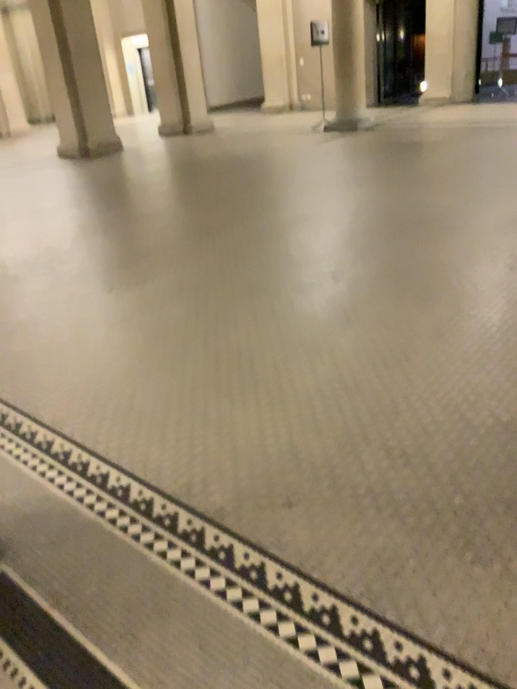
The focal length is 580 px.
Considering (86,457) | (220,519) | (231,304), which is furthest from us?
(231,304)

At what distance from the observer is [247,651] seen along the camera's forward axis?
144 cm

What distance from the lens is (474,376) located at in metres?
2.50

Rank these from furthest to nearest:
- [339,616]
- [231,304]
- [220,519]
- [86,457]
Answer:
[231,304] > [86,457] > [220,519] > [339,616]

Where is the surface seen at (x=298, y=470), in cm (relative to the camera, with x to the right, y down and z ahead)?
(15, 48, 206)

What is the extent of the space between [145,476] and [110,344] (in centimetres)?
123

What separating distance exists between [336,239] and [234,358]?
76.1 inches

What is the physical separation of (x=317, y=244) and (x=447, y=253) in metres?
0.95

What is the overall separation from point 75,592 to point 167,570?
260mm

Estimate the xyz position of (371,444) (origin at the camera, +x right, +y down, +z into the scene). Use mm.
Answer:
(425, 399, 2150)

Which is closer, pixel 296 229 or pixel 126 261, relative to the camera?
pixel 126 261

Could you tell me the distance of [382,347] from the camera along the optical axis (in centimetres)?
283

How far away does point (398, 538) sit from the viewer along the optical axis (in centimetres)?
173

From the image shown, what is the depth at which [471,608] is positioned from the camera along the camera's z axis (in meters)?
1.49

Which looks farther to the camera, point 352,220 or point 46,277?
point 352,220

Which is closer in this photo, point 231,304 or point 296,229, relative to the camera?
point 231,304

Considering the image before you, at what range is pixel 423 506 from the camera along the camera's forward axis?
1838 mm

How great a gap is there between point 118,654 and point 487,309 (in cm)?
246

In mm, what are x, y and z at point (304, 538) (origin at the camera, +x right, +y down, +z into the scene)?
(143, 614, 1763)

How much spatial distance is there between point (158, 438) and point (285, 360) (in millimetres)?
782

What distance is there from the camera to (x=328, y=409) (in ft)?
7.86

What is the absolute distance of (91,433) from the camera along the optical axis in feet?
7.89

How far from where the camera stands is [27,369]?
3020mm
